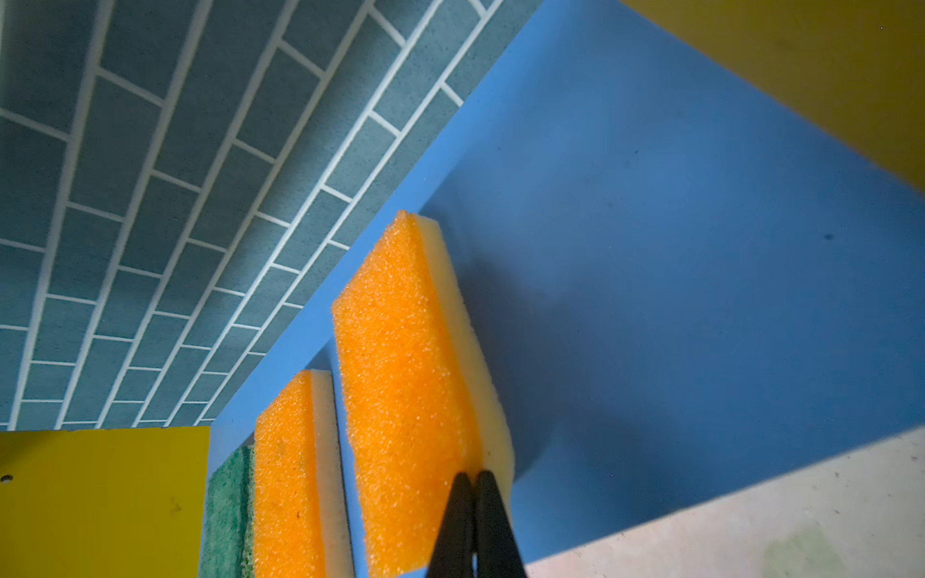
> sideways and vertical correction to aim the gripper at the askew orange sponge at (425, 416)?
Depth aside, aligning with the askew orange sponge at (425, 416) needs a move of 0.013 m left and 0.009 m up.
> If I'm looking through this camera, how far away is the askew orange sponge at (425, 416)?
In camera coordinates, the askew orange sponge at (425, 416) has a depth of 0.105 m.
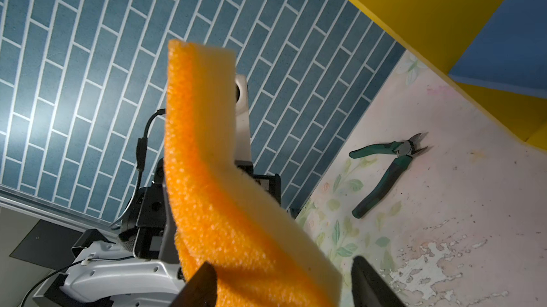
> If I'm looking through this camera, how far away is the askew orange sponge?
In camera coordinates, the askew orange sponge has a depth of 0.073 m.
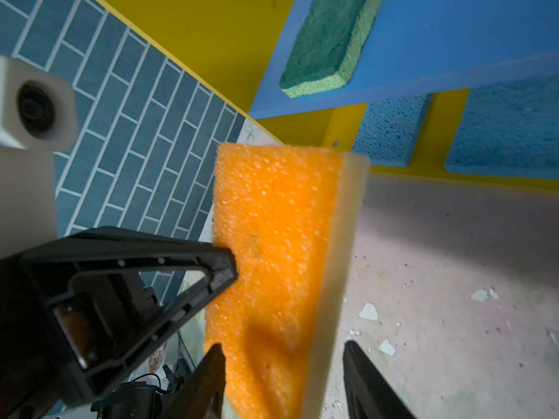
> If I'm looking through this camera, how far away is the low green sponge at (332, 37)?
In camera coordinates, the low green sponge at (332, 37) has a depth of 0.185 m.
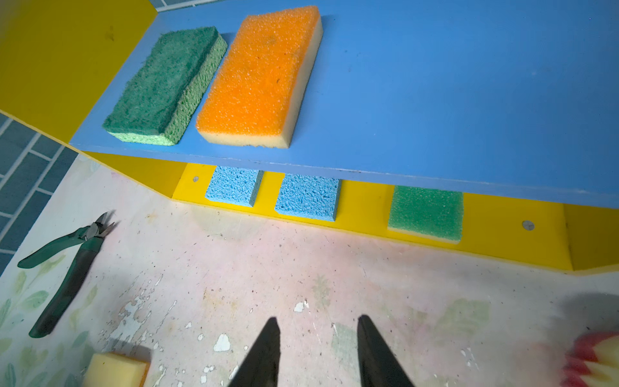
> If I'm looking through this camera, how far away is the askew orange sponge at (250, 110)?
In camera coordinates, the askew orange sponge at (250, 110) has a depth of 0.149 m.
